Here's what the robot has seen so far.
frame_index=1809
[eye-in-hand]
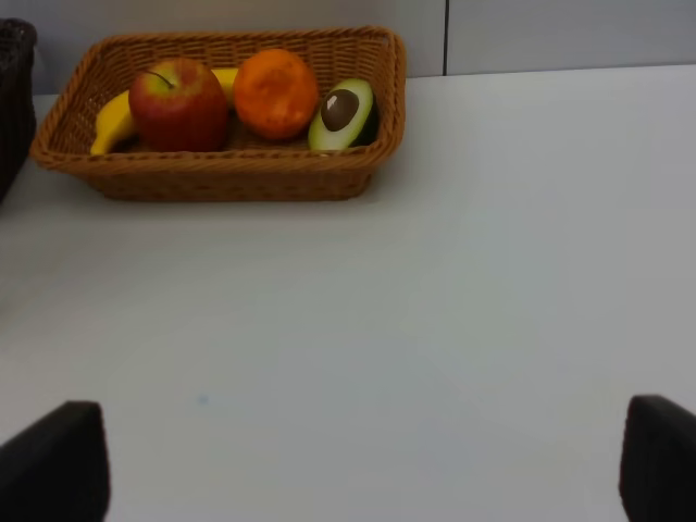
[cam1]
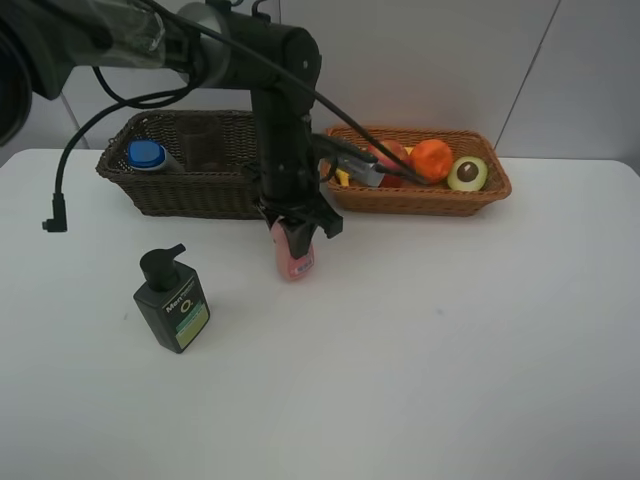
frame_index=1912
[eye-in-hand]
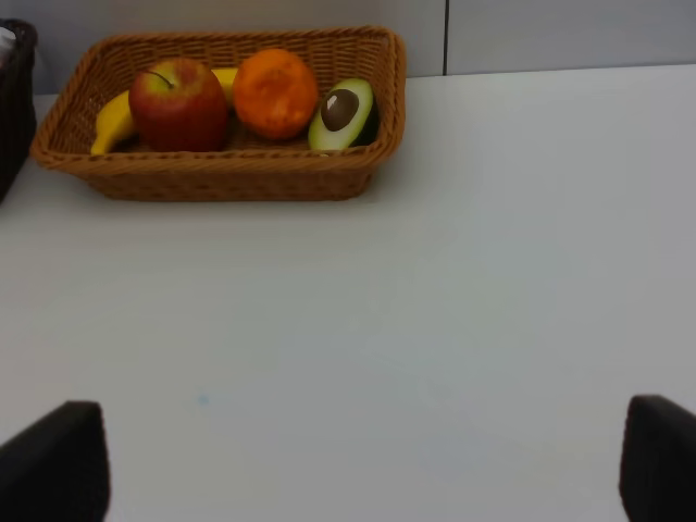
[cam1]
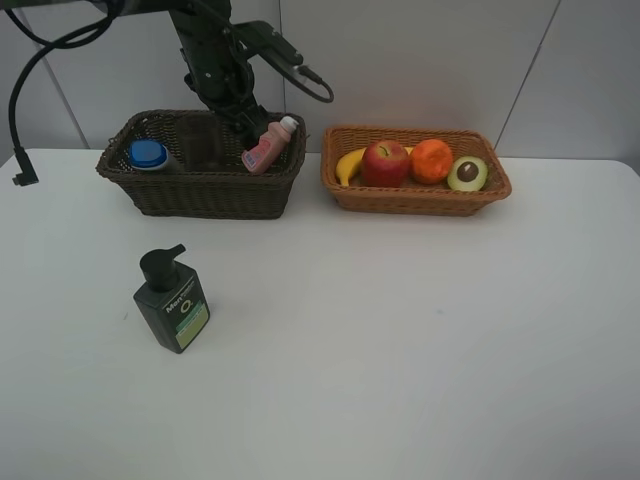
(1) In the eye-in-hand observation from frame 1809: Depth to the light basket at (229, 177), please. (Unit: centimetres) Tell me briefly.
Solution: Looks like 51.6 centimeters.
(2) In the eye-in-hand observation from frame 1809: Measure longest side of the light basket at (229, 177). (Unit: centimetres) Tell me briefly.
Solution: Roughly 29.3 centimeters at its longest.
